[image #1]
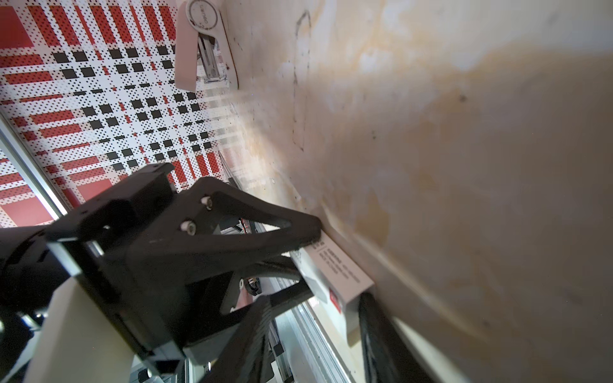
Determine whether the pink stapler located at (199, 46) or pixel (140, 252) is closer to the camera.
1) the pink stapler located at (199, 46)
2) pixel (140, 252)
2)
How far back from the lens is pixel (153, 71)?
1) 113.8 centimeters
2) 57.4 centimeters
2)
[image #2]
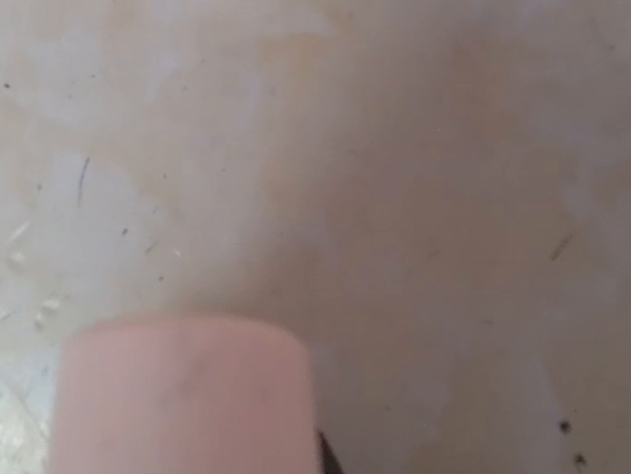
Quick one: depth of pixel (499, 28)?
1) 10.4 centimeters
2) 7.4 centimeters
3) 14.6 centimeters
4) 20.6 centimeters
1)
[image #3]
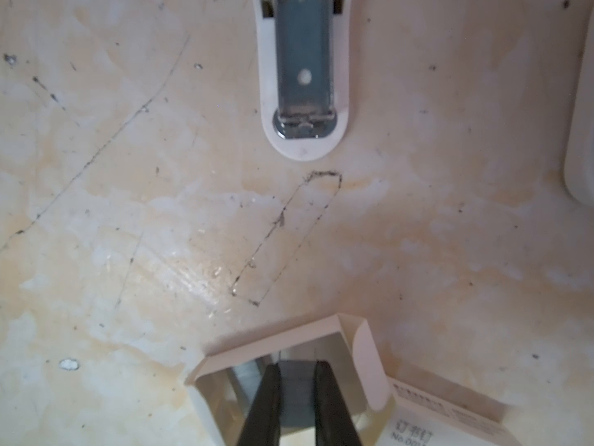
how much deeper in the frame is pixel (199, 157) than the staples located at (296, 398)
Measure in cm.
2.0 centimeters.
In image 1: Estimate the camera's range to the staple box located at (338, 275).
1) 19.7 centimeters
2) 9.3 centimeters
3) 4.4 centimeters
2)
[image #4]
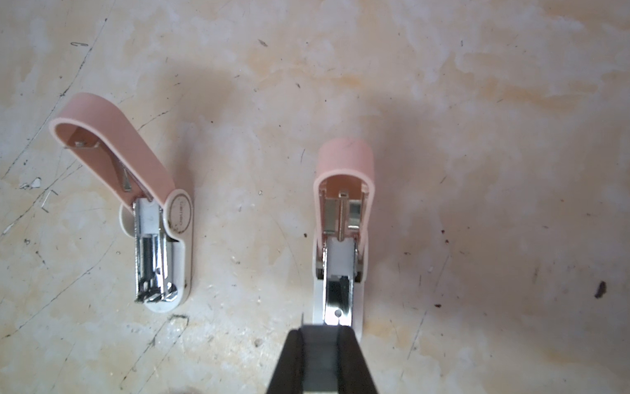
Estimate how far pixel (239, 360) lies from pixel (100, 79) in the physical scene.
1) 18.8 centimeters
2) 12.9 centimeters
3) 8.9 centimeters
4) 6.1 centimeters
1)
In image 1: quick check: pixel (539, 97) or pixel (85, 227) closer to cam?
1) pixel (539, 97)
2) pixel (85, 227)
1)
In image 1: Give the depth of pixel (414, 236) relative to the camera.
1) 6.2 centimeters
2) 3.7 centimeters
1)
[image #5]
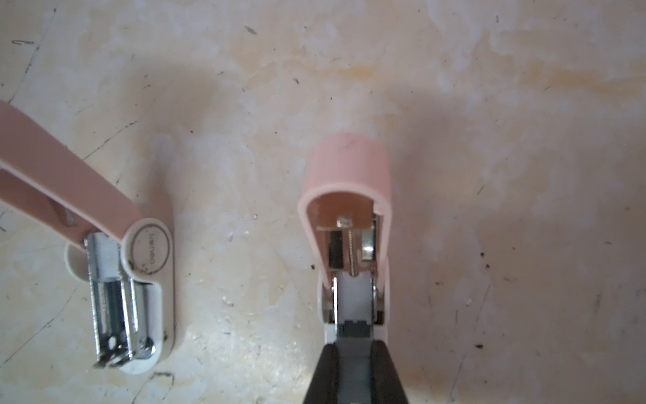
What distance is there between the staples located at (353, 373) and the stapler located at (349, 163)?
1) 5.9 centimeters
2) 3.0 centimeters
1)
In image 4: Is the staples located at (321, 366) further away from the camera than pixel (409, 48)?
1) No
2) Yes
1)
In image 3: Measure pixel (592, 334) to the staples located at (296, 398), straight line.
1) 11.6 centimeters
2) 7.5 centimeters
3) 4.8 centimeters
1)
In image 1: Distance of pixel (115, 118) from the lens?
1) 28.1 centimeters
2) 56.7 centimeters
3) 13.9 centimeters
2)
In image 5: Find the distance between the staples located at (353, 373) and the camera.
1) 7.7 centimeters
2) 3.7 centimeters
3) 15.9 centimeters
1)
